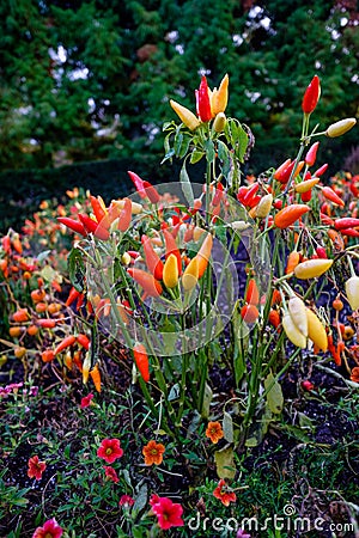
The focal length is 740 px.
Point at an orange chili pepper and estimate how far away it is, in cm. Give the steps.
Location: (205, 255)
Opposite edges: (199, 277), (210, 233)
Size in the image = √((210 - 199)² + (277 - 233)²) = 45 px
Real size ≈ 4.7 cm
Distance = focal length · real size / size in the image = 740 · 4.7 / 45 = 77.3 cm
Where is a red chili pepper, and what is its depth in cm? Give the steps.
Location: (204, 102)
Opposite edges: (202, 77), (205, 121)
Size in the image = √((205 - 202)² + (121 - 77)²) = 44 px
Real size ≈ 4.7 cm
Distance = focal length · real size / size in the image = 740 · 4.7 / 44 = 79.0 cm
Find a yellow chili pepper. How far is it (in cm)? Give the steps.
Location: (316, 330)
Opposite edges: (308, 309), (324, 350)
Size in the image = √((324 - 308)² + (350 - 309)²) = 44 px
Real size ≈ 4.1 cm
Distance = focal length · real size / size in the image = 740 · 4.1 / 44 = 69.0 cm
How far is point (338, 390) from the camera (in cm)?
106.6
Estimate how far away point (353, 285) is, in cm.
72.1
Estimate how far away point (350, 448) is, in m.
0.926
